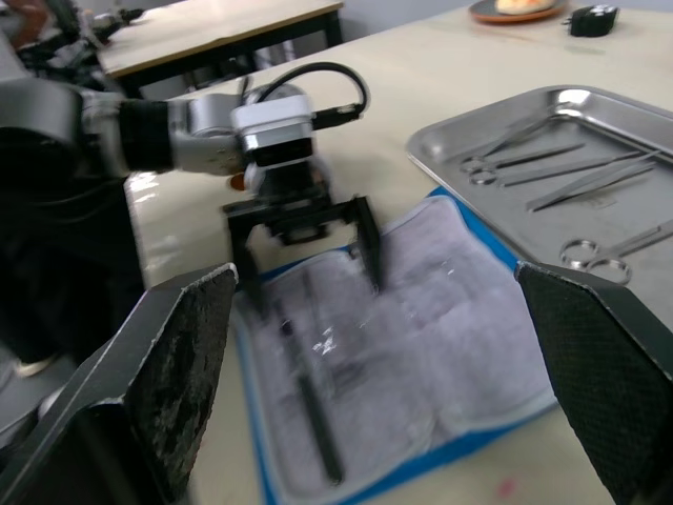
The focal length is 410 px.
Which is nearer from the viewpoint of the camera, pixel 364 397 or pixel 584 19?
pixel 364 397

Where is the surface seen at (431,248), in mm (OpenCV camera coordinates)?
(65, 0, 285)

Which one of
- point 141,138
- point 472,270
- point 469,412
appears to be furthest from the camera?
point 141,138

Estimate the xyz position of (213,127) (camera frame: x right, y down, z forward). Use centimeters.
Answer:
(-9.8, -9.6, 32.7)

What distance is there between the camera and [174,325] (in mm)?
67

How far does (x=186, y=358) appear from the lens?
0.07 meters

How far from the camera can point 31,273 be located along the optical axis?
2.872 ft

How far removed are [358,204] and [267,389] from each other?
0.14 meters

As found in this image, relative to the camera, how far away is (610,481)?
68mm

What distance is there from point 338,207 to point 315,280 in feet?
0.18

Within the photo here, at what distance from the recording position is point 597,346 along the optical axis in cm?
7.0

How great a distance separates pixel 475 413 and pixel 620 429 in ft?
0.47

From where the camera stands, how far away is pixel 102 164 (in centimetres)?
32.1

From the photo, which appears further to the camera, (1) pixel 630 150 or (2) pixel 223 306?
(1) pixel 630 150

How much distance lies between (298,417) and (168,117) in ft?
0.82

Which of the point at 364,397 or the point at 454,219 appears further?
the point at 454,219

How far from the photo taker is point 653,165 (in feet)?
1.08

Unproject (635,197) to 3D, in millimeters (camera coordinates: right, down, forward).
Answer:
(223, -38, 304)

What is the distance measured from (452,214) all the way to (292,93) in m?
0.15

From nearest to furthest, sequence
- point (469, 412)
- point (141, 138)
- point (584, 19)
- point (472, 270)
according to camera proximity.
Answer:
point (469, 412)
point (472, 270)
point (141, 138)
point (584, 19)

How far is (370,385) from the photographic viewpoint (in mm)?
221

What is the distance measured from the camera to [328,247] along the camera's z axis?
12.57 inches

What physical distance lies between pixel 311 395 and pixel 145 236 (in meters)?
0.24
